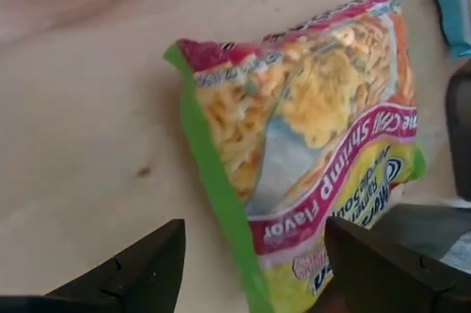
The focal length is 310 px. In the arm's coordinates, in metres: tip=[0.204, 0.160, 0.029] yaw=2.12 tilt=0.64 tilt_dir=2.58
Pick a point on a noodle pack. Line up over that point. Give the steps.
Noodle pack: at (312, 171)
Where the gripper would land: (253, 227)
Gap right in the picture ≈ 0.018 m
Gap up in the picture ≈ 0.020 m
Picture right, in the arm's axes = (cos(yaw), sin(yaw)) = (cos(2.12), sin(2.12)) = (-0.522, 0.853)
Picture up, in the arm's axes = (-sin(yaw), cos(yaw)) = (-0.853, -0.522)
Move = gap right * picture right + gap up * picture up = 0.018 * (-0.522, 0.853) + 0.020 * (-0.853, -0.522) = (-0.026, 0.005) m
New position = tip + move = (0.204, 0.160) + (-0.026, 0.005) = (0.178, 0.165) m
Distance to move = sqrt((-0.026)^2 + 0.005^2) = 0.026 m
Lined up already (within 0.02 m)? 0.026 >= 0.02, so no
